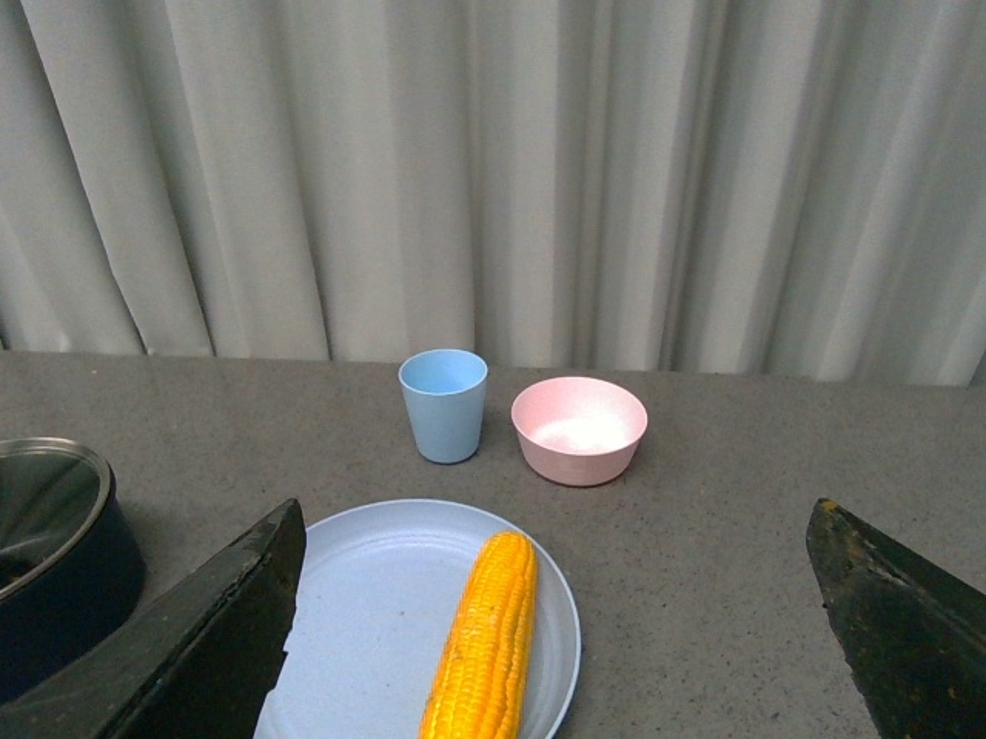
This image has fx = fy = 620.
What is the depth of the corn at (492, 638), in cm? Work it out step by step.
Physical span ≈ 4.8 cm
Opposite edges: (450, 632), (532, 644)
Span in pixels = sqrt((532 - 450)^2 + (644 - 632)^2) = 83 px
Distance = focal length * physical span / span in pixels = 620 * 4.8 / 83 = 35.9 cm
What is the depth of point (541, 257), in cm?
65.0
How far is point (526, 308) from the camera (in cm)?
68.5
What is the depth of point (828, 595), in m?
0.094
